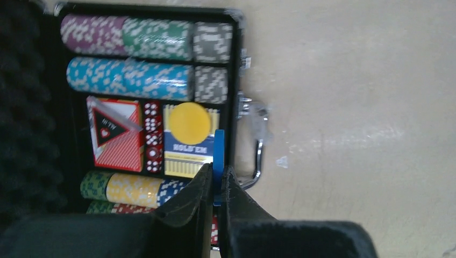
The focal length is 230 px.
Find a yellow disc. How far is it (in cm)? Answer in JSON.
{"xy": [189, 122], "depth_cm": 26.4}
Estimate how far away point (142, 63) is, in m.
0.247
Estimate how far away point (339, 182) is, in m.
0.299
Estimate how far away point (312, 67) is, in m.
0.264
